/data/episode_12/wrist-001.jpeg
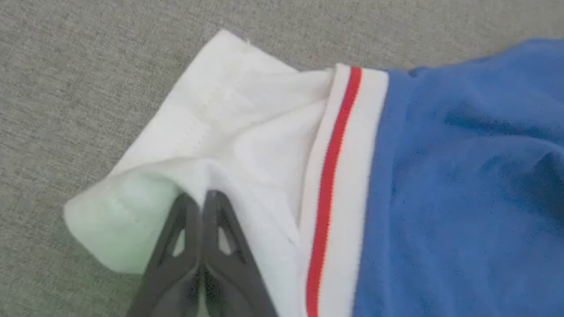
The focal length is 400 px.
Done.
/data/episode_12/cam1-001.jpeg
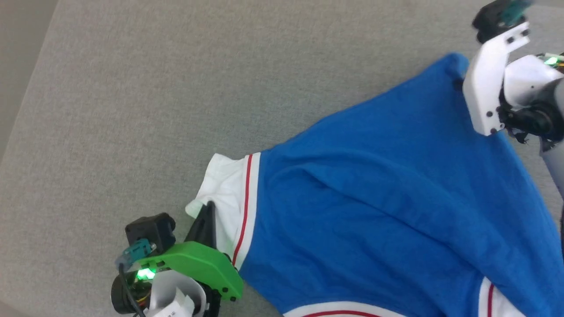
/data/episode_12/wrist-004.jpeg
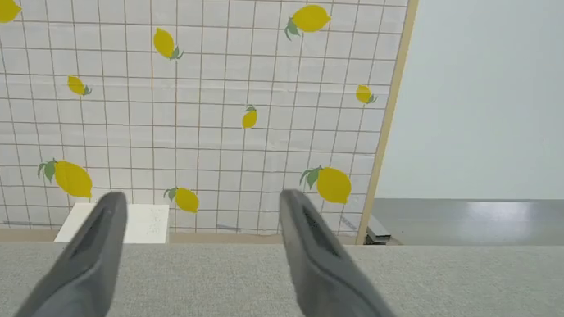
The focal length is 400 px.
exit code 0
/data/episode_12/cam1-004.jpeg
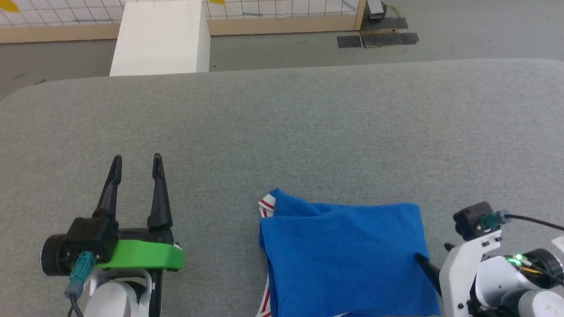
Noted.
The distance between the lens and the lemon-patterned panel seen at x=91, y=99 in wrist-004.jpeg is 768 millimeters.
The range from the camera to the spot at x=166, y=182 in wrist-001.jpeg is 98 millimeters.
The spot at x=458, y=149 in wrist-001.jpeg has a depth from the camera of 164 millimeters.
